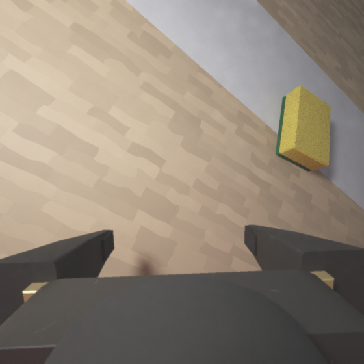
The actual distance between the sponge seen at <304, 130> and the point at <346, 218> is close to 17.7 cm.
The point at <175, 105> lies at roughly 23.4 cm from the camera.
Between the point at <160, 108> and the point at <224, 96>, the one lying at greater depth is the point at <224, 96>.
The sponge seen at <304, 130> sits 26.7 cm from the camera.
The camera depth at the point at <346, 218> is 31.7 cm.
The camera sees the point at <157, 112> at a depth of 22.3 cm.
Of the point at <354, 79> and the point at <101, 33>, the one in front from the camera's view is the point at <101, 33>.
